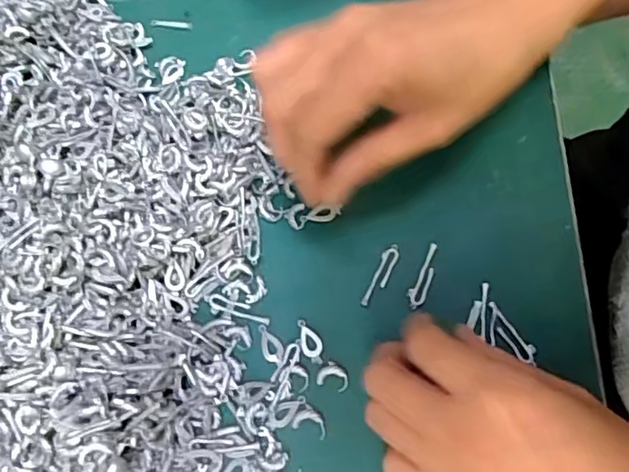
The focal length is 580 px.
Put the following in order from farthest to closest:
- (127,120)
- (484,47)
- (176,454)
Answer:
(127,120) → (176,454) → (484,47)

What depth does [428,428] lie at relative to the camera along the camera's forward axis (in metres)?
0.21

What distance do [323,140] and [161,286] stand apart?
11.2 centimetres

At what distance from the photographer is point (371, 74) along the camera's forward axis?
0.689 feet

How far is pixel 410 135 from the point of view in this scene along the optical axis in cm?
23.7

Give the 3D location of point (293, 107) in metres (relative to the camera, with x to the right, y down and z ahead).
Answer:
(-0.008, -0.051, 0.226)

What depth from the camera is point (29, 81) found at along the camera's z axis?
0.31 m

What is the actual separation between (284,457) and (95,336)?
10.2 cm

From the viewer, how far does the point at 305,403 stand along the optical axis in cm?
26.6

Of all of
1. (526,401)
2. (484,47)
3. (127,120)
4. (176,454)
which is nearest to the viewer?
(526,401)

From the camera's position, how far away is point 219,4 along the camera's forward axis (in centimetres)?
34.5

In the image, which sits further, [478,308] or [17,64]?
[17,64]

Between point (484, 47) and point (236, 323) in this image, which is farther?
point (236, 323)

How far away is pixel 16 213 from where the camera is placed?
290 millimetres

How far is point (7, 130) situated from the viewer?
0.976 feet

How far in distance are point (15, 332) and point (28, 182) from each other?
7.6 cm

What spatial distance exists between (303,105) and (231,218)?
90mm

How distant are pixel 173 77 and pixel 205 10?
5.0 cm

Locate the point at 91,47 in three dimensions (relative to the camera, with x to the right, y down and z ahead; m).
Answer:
(-0.122, -0.104, 0.316)

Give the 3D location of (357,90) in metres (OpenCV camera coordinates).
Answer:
(0.016, -0.054, 0.214)

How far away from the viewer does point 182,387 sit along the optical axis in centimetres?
26.6

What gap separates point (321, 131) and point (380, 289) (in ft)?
0.30
